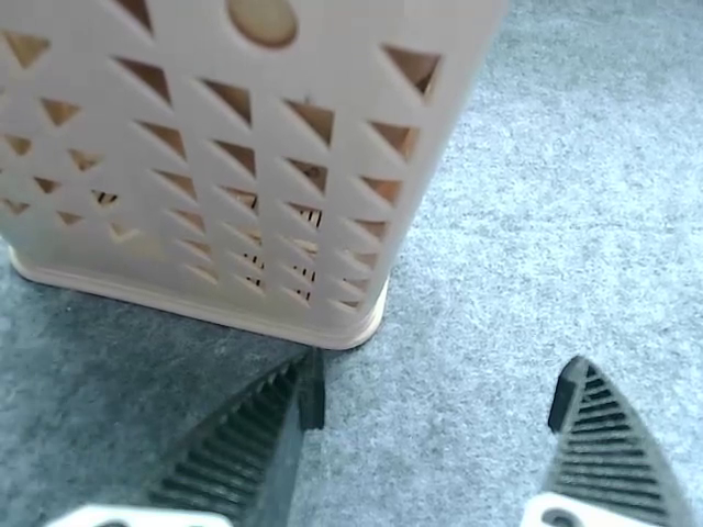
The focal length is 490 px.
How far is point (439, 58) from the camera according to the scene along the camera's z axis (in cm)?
7.9

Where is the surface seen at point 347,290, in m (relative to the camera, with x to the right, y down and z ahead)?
(-0.006, 0.008, 0.152)

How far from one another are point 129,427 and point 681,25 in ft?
1.247

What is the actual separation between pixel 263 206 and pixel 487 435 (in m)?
0.118

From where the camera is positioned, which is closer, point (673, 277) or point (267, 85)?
point (267, 85)

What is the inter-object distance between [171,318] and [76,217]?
0.161 ft

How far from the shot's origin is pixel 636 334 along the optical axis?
0.682 ft

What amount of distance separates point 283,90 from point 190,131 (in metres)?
0.026

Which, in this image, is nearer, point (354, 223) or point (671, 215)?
point (354, 223)

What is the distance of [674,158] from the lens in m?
0.259

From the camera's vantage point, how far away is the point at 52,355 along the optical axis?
168 mm

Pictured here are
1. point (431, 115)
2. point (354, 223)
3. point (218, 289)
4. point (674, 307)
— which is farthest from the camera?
point (674, 307)

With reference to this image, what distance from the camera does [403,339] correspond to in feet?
0.627

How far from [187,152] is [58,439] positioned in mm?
110

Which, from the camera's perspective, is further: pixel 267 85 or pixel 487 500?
pixel 487 500

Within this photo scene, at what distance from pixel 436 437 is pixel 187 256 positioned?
4.15 inches

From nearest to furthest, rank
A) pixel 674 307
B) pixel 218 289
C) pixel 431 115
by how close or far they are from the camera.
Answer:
pixel 431 115 → pixel 218 289 → pixel 674 307

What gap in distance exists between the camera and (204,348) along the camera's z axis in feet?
0.580

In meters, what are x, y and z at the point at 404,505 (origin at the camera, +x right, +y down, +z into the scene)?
(0.013, 0.081, 0.166)

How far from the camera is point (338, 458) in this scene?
6.64 inches

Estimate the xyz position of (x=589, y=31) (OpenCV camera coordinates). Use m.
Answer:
(0.133, -0.139, 0.296)

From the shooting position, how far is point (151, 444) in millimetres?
160

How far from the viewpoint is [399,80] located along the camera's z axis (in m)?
0.083
